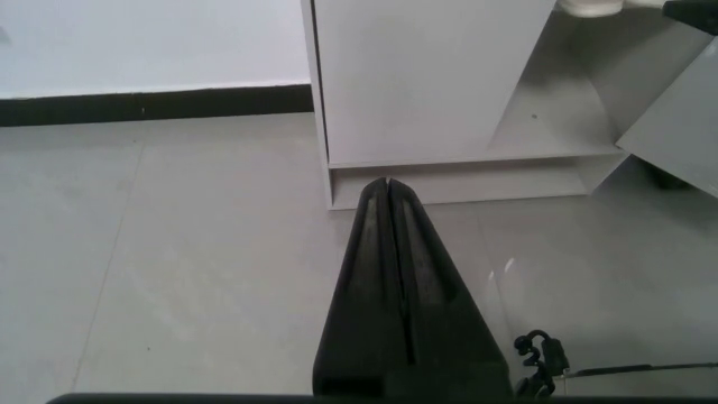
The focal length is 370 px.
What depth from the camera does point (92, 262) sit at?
0.551 m

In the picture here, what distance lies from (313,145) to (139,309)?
37.9 cm

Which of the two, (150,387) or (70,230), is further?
(70,230)

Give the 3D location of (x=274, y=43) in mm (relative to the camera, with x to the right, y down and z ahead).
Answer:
(-134, -266, 592)

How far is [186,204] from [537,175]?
596 mm

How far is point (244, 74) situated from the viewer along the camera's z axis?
63.2 cm

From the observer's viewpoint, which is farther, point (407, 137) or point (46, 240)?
point (46, 240)

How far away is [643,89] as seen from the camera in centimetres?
46.8

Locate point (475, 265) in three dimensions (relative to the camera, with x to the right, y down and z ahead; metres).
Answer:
(0.182, 0.091, 0.559)

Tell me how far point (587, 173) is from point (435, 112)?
1.154 feet

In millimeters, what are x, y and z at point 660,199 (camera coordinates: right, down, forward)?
(532, -12, 630)

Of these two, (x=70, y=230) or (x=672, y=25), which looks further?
(x=70, y=230)

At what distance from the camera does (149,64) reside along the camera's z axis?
1.978 feet

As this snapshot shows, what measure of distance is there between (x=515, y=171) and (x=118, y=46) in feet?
2.239

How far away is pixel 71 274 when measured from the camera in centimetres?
54.1

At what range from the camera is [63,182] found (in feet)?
2.036

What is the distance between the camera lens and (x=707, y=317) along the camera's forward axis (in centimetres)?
52.9

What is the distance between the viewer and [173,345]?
0.492 m

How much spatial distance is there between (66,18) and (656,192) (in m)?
0.999

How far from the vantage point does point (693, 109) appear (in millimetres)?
429

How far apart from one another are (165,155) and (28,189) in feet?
0.746
